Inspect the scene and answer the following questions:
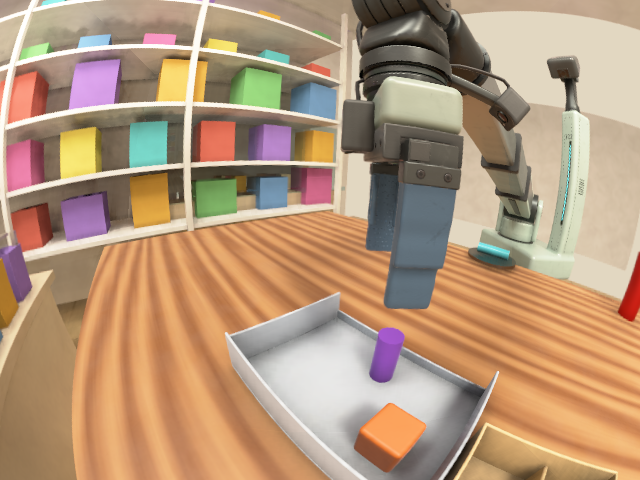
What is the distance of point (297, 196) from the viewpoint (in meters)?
2.26

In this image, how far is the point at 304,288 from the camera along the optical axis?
415mm

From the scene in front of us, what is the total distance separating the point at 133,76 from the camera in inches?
47.89

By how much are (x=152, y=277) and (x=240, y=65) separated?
1772mm

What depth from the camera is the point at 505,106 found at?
0.12 m

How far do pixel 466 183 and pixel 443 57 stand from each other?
6.58 meters

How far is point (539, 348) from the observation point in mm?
229

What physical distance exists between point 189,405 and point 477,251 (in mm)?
717

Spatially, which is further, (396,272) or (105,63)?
(105,63)

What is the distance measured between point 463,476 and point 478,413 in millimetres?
57

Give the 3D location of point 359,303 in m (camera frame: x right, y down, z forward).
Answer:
(0.062, 0.100, 0.375)

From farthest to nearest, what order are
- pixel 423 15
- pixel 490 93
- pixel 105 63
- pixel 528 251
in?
pixel 105 63
pixel 528 251
pixel 490 93
pixel 423 15

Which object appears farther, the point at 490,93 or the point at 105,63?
the point at 105,63

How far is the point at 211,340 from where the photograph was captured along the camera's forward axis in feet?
0.88

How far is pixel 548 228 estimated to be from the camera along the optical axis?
3.92 m

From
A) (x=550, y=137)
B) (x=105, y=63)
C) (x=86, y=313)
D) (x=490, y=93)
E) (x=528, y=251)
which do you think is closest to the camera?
(x=490, y=93)

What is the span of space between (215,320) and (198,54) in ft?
5.67

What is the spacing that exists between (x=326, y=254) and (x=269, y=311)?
26.1 centimetres

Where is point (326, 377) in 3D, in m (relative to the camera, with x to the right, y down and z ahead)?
(0.007, 0.140, 0.223)

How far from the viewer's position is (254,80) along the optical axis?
4.988 ft

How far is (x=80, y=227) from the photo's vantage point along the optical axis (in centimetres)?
103.3

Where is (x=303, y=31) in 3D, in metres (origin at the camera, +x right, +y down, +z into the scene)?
(-0.138, -1.743, 1.524)

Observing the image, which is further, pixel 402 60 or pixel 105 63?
pixel 105 63
